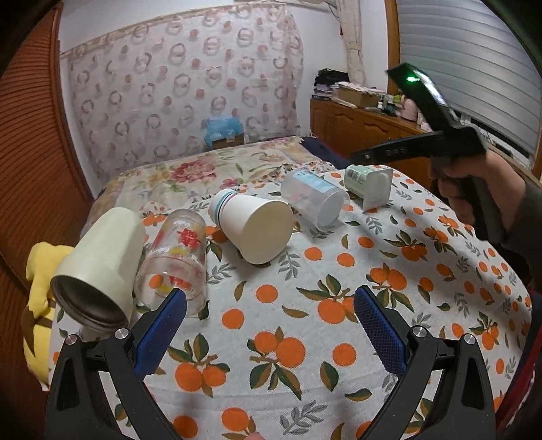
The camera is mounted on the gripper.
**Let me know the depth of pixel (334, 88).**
Somewhere near 161.3cm.

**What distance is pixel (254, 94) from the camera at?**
I'd estimate 172.6cm.

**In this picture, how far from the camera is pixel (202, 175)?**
I'd estimate 103.1cm.

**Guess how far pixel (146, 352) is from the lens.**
Maybe 6.0cm.

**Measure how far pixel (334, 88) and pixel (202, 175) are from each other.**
Straight line: 157.9cm.

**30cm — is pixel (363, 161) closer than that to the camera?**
yes

